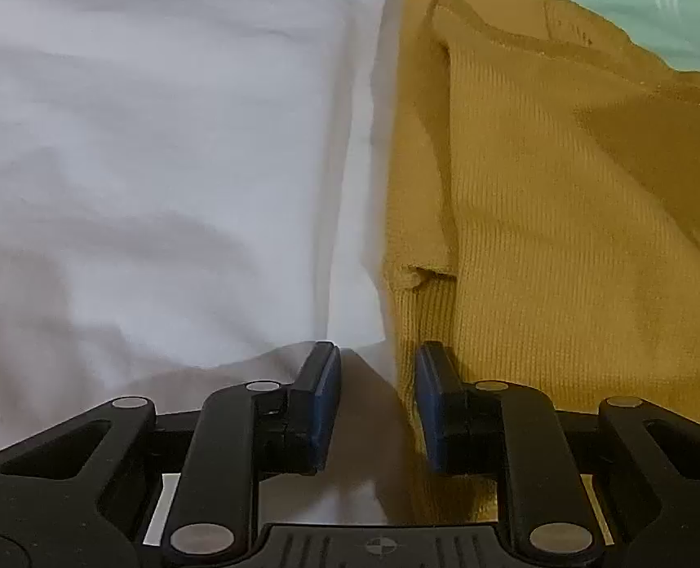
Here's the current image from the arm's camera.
depth offset pixel [618, 124] relative to pixel [642, 328] (millimetres): 47
pixel [208, 167] z-depth (millimetres): 174
viewer distance to pixel [408, 446] (millimetres): 143
deeper object, pixel [398, 124] vs pixel [69, 237]: pixel [398, 124]
pixel [270, 63] depth (millimetres): 198
pixel [618, 124] to pixel [208, 167] dist (millimetres): 148
